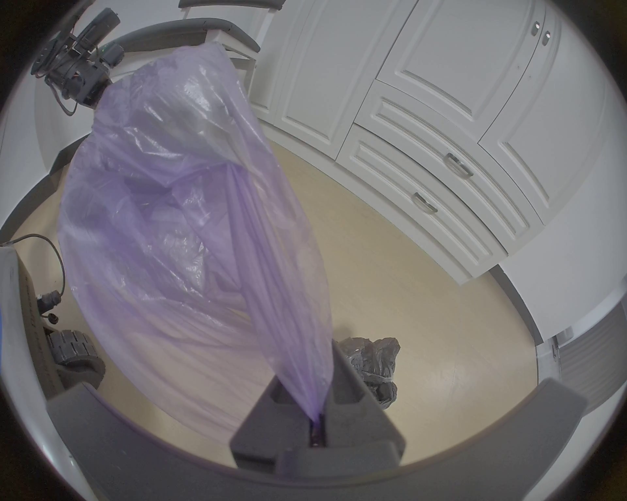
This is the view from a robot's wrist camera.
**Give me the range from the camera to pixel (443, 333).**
43.3 cm

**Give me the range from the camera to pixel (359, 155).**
60.5 cm

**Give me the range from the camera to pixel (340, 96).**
50.1 cm

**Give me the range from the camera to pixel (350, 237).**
53.7 cm

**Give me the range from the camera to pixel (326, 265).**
43.8 cm

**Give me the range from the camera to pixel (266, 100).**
66.7 cm

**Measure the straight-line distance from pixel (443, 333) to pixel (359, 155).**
71.1 cm

